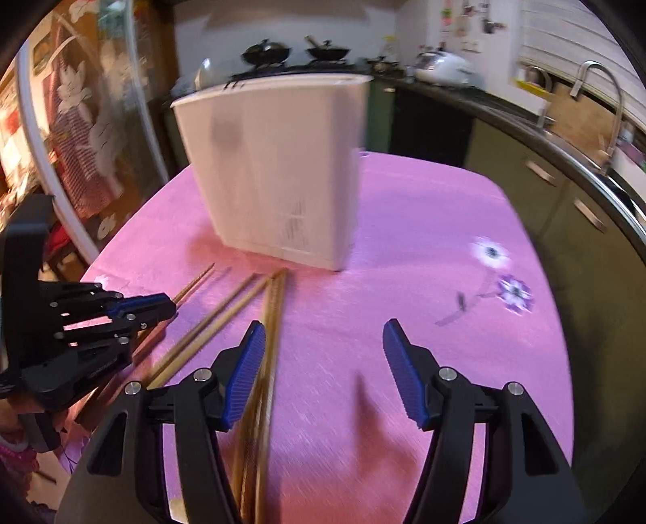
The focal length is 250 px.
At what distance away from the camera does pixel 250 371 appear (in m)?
0.092

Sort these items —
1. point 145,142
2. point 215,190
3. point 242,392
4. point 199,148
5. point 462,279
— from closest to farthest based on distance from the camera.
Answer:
point 242,392
point 199,148
point 215,190
point 462,279
point 145,142

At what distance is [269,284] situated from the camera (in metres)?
0.217

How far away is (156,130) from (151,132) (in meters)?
0.081

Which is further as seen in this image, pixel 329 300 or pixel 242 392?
pixel 329 300

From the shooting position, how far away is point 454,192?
1.055 feet

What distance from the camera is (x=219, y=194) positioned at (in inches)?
7.70

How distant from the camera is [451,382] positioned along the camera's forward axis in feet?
0.222

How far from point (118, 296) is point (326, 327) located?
0.179 m

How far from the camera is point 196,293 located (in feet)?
0.699

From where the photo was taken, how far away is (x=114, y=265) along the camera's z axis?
24.3cm

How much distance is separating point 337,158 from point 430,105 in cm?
103.3

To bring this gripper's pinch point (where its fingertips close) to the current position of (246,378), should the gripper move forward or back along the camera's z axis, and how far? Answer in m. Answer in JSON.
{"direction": "back", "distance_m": 0.043}

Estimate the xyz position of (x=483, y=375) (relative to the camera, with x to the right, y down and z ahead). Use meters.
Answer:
(0.128, 0.086, 0.151)

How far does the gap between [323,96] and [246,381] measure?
14.0 centimetres

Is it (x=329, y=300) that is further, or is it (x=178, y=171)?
(x=178, y=171)

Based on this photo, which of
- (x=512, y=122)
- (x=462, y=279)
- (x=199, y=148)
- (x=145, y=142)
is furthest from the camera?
(x=145, y=142)

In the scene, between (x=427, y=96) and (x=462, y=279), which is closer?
(x=462, y=279)

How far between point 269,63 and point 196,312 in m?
1.661

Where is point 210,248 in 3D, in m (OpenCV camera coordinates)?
(-0.121, -0.019, 0.254)

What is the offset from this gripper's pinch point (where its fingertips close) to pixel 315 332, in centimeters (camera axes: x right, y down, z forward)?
(-0.5, 1.4, 5.7)

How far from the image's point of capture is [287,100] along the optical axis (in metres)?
0.117

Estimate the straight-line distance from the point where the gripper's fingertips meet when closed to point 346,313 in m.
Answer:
0.071

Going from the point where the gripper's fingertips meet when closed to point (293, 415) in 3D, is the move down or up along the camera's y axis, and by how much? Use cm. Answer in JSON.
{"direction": "down", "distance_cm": 6.3}

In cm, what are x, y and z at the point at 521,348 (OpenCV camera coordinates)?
(17.9, 7.3, 16.0)

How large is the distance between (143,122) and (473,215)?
4.681 feet

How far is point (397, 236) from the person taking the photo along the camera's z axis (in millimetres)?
256
